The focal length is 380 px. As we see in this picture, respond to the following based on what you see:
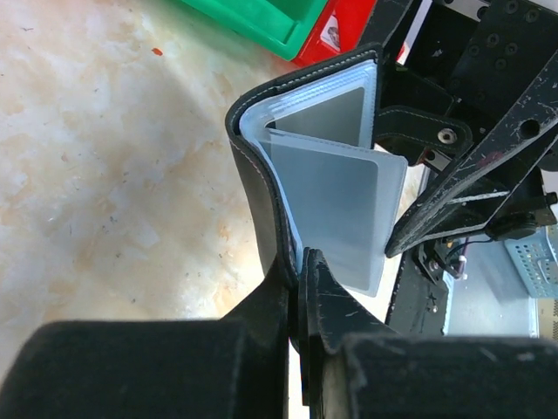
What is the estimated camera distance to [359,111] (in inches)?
6.81

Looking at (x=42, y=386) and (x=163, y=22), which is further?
(x=163, y=22)

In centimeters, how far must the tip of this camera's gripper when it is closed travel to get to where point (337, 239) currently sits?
2.4

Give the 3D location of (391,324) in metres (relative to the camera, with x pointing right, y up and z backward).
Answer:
(0.118, -0.120, -0.388)

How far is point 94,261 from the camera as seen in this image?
19.9cm

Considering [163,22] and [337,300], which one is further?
[163,22]

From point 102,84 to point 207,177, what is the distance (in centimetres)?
8.3

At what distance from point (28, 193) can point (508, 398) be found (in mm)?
208

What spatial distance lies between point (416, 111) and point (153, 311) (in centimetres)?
18.0

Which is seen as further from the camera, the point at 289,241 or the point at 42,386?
the point at 289,241

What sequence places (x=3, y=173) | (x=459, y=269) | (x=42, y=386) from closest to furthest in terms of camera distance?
(x=42, y=386) < (x=3, y=173) < (x=459, y=269)

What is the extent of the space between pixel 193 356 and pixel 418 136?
0.195m

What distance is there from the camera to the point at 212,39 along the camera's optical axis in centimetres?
29.3

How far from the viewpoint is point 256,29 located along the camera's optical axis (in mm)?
279

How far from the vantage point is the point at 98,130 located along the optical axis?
21.4cm

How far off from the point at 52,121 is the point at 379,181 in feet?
0.548

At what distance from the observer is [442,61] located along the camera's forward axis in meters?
0.190

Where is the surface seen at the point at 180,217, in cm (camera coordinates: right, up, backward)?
(-6.1, -0.5, -24.0)

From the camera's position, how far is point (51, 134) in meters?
0.197

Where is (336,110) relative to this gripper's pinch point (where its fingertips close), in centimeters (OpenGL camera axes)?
(1.7, 6.3, -1.7)

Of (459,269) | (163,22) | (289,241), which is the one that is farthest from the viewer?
(459,269)

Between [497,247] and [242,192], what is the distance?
664mm

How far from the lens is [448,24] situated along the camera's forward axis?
185 mm

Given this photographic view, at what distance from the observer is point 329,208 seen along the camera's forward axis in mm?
157

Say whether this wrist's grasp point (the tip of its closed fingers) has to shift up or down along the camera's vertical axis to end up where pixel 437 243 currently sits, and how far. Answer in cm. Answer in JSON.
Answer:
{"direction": "down", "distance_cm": 2.5}

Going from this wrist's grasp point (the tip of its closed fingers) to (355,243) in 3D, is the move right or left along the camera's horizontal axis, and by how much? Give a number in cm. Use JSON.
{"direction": "right", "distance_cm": 2.5}

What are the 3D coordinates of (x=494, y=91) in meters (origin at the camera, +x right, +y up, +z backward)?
(0.103, 0.056, -0.173)
